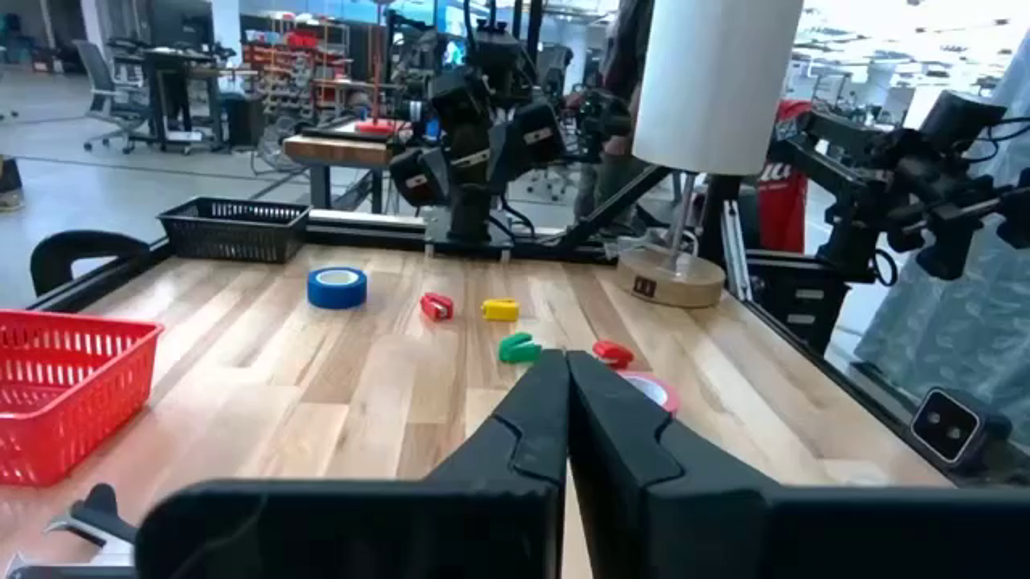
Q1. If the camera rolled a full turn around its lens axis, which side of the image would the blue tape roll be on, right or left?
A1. left

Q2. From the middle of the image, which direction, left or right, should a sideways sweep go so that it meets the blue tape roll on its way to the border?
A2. left

